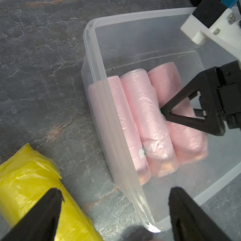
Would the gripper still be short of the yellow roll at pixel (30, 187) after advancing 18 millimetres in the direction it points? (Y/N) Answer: Y
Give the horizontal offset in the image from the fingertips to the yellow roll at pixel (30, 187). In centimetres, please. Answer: 7.6 centimetres left
